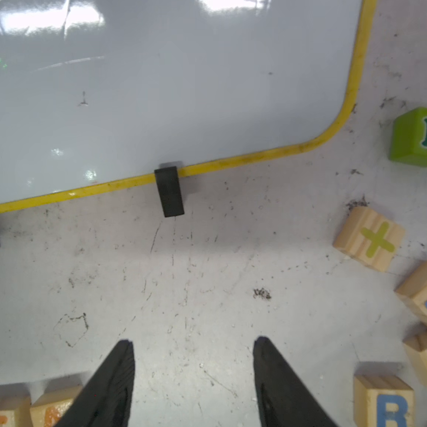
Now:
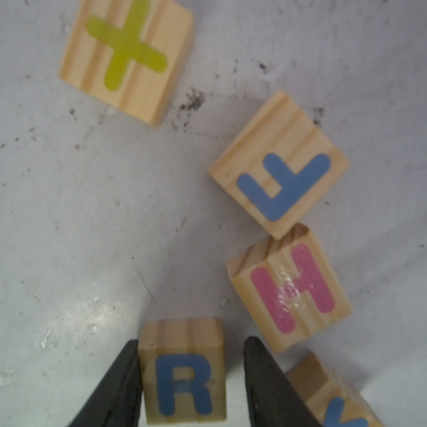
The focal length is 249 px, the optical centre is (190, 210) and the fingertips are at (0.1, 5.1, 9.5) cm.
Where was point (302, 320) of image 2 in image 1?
out of view
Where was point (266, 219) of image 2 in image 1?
out of view
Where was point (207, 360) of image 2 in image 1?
[406, 400]
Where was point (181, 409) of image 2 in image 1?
out of view
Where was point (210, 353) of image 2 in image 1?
[407, 396]
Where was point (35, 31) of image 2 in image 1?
[315, 219]
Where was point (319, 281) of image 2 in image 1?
out of view
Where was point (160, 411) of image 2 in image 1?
out of view
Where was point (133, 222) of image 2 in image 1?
[352, 314]
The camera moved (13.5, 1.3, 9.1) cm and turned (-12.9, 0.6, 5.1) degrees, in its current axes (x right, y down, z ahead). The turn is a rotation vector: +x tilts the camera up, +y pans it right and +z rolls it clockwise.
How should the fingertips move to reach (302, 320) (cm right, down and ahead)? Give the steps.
Same point in image 1: out of view, so can't triangulate
Estimated depth ≈ 8.2 cm
Right of the camera ≈ 3.7 cm
Down from the camera ≈ 3.4 cm
Offset = (right, down, depth) - fingertips = (3.7, 3.4, 8.2) - (0.1, 5.1, 9.5) = (3.6, -1.7, -1.3) cm
If I closed now, would that point be between the fingertips? no
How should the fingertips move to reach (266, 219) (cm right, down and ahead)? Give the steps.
Same point in image 1: out of view, so can't triangulate
Estimated depth ≈ 7.6 cm
Right of the camera = (x - centre x) × depth / focal length = (266 - 190) × 7.6 / 249 = 2.3 cm
Down from the camera = (y - centre y) × depth / focal length = (219 - 210) × 7.6 / 249 = 0.3 cm
Offset = (right, down, depth) - fingertips = (2.3, 0.3, 7.6) - (0.1, 5.1, 9.5) = (2.2, -4.8, -1.9) cm
If I closed now, would that point be between the fingertips? no
